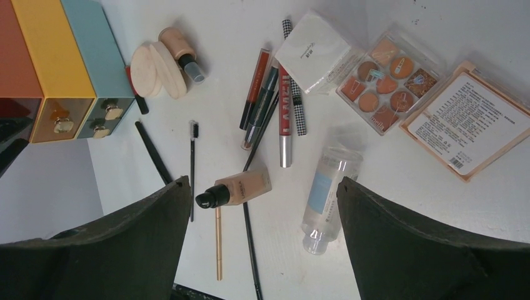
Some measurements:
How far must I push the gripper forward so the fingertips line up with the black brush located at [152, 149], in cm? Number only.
24.0
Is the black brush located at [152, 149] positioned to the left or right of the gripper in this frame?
left
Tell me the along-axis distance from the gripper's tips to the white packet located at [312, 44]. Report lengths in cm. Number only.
14.2
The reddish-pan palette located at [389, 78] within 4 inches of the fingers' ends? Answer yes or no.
no
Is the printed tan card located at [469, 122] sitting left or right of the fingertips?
right
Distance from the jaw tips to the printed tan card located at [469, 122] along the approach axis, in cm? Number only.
6.5
